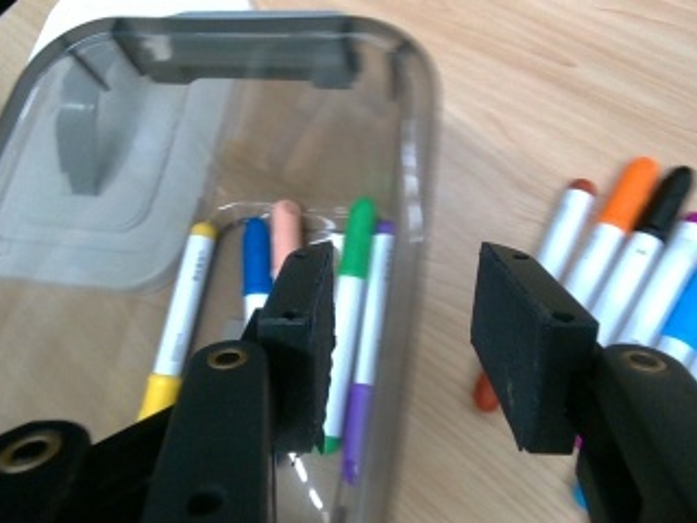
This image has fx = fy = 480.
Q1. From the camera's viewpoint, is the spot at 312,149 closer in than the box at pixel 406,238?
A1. no

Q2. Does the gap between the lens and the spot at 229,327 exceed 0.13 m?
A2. yes

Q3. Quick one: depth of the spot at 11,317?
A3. From the viewpoint of this photo, the spot at 11,317 is 0.306 m away.

